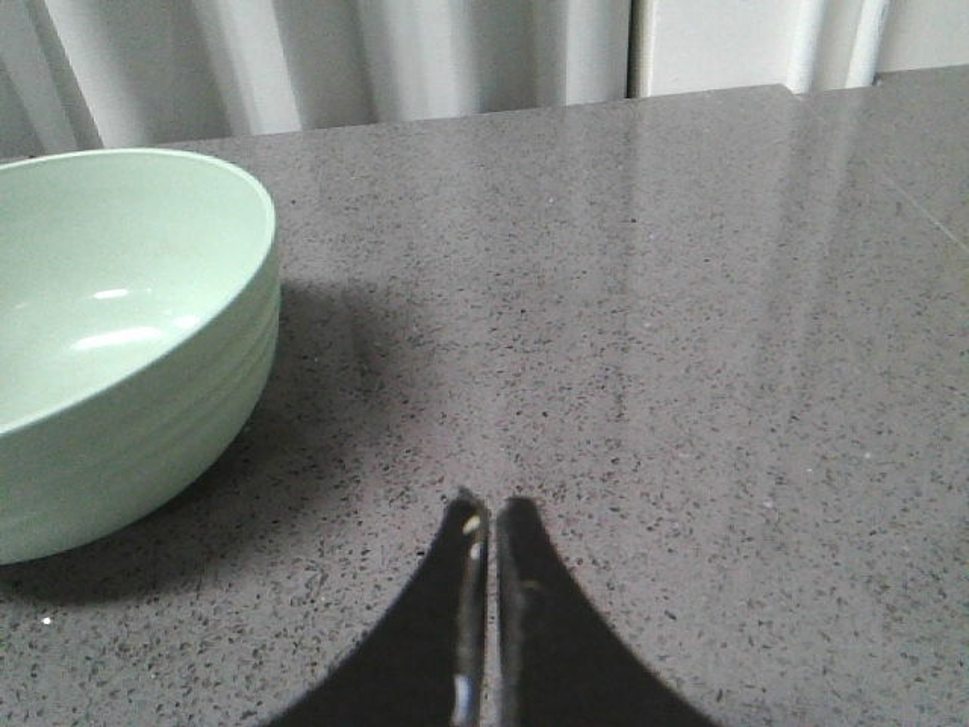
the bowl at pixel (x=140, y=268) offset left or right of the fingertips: left: 0.163 meters
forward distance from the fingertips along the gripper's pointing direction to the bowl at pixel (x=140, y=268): 0.248 meters
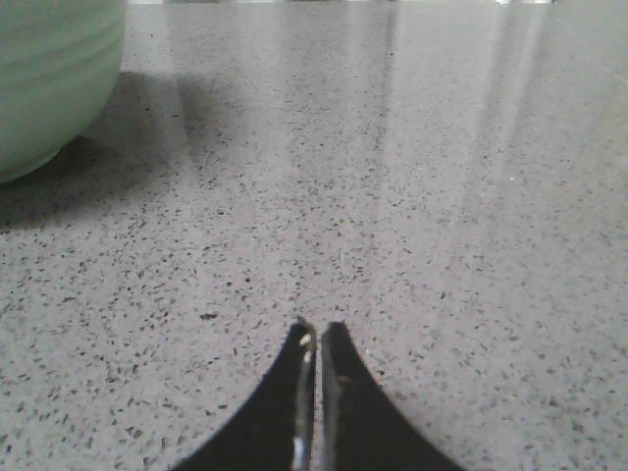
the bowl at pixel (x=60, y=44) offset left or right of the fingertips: left: 0.104 meters
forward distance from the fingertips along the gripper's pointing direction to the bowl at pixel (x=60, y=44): 0.113 meters
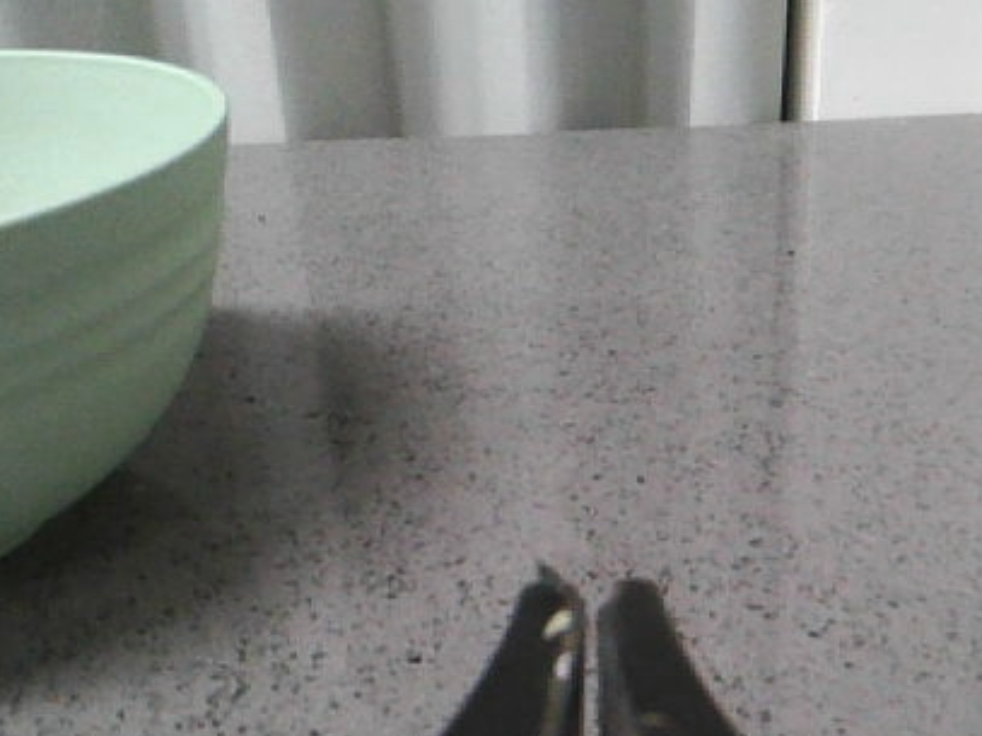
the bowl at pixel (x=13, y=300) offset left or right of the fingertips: left: 0.103 meters
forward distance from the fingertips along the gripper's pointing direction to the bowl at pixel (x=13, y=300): 0.108 meters
